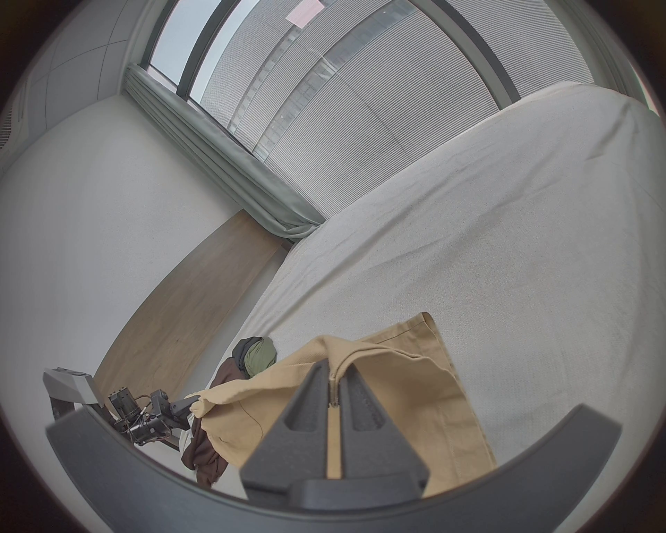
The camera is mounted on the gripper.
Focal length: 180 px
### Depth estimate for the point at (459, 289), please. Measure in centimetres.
20.0 cm.

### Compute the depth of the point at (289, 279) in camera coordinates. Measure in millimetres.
Around 808 mm.

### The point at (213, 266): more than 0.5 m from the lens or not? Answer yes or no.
yes

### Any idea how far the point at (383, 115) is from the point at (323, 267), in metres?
approx 0.856 m

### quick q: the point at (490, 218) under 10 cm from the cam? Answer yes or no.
no

